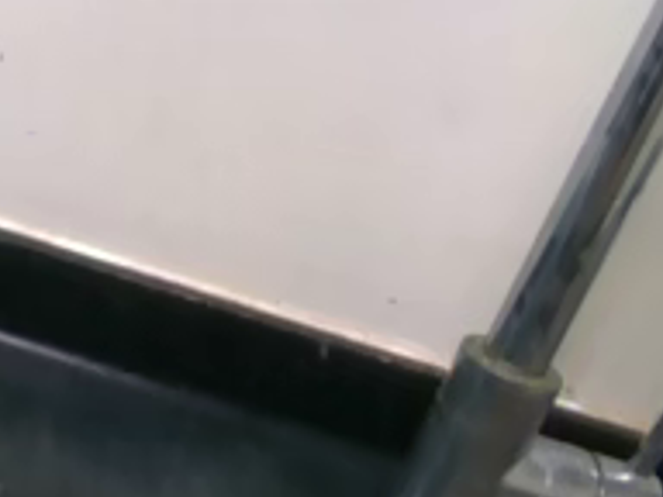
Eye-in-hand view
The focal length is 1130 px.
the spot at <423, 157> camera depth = 51.5cm.
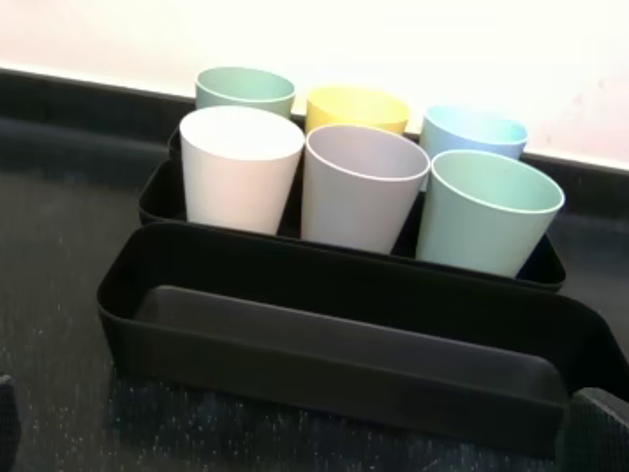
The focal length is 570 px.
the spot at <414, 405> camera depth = 27.3cm.
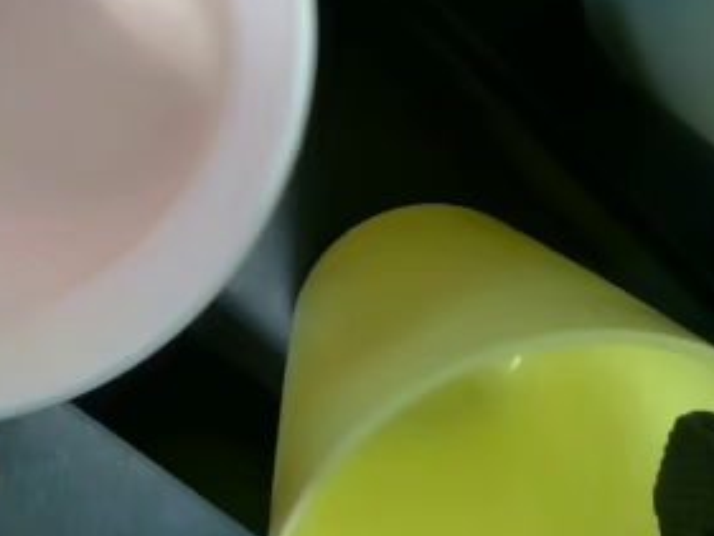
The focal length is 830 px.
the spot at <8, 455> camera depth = 18.7cm.
